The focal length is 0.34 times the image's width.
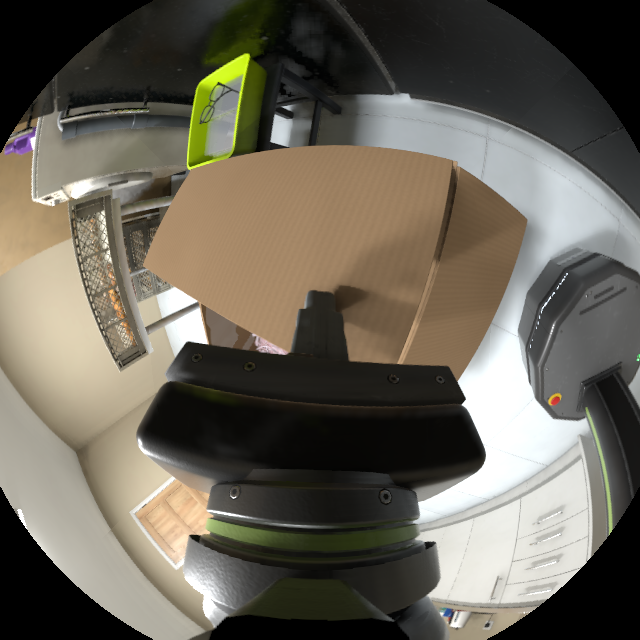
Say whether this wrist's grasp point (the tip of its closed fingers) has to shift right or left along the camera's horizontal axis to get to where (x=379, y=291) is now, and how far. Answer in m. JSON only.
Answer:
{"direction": "right", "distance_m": 0.045}

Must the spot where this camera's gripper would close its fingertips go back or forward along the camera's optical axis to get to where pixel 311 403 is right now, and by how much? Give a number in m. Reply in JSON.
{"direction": "back", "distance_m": 0.100}

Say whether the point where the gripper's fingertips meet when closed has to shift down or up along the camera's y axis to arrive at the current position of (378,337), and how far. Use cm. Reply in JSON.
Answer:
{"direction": "down", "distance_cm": 2.6}

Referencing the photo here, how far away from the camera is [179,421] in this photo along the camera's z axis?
0.047 meters

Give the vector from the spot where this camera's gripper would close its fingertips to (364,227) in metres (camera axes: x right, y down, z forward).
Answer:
(0.038, -0.065, 0.005)

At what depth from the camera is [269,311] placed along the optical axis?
7.47 inches

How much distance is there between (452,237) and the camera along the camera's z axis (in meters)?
0.186

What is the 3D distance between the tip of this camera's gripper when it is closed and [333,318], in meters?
0.040

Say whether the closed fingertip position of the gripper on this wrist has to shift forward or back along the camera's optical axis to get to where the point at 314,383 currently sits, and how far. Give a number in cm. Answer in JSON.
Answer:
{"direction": "back", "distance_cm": 9.5}

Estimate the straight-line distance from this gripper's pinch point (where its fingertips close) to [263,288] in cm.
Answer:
6.4

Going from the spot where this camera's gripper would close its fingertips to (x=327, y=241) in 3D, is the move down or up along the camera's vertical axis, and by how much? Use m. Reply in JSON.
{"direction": "up", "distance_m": 0.055}

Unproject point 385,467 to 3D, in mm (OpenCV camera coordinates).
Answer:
(17, 37, 44)

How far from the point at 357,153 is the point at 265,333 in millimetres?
210

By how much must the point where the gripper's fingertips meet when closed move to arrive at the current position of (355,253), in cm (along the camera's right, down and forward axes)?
(2.9, -4.1, 0.5)

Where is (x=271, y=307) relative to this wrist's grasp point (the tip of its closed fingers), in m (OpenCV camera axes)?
(-0.043, 0.002, 0.026)

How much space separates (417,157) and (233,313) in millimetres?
245

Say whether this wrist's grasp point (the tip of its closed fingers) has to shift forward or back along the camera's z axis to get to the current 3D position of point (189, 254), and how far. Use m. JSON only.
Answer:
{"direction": "forward", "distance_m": 0.093}

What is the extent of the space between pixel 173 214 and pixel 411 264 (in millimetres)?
409

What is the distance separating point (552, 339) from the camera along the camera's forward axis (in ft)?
1.018

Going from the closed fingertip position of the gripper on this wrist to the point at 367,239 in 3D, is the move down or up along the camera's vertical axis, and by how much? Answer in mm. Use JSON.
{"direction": "up", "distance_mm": 53}
